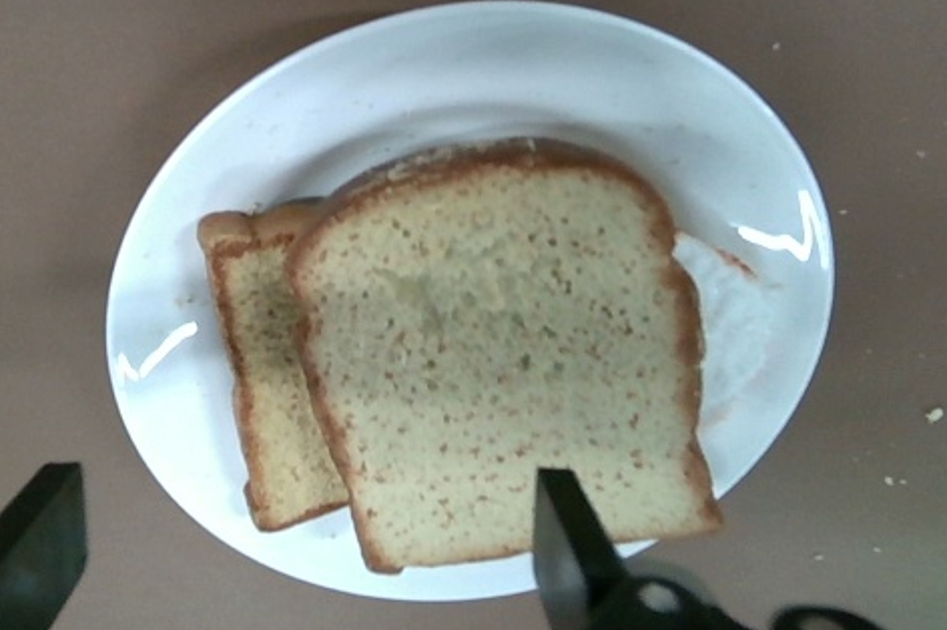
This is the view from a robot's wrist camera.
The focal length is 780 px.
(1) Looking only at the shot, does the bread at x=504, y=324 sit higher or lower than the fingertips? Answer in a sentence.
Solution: The bread at x=504, y=324 is higher in the shot.
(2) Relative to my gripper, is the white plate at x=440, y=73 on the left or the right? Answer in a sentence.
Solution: Relative to the end effector, the white plate at x=440, y=73 falls on the right.
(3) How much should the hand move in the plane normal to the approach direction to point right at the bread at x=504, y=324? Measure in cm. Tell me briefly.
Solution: Shift 4.7 cm right and 2.3 cm up.
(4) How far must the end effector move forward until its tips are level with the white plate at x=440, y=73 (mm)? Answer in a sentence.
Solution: The approach depth from the fingertips to the white plate at x=440, y=73 is about 56 mm.
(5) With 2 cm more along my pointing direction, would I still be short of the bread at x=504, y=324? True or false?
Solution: True
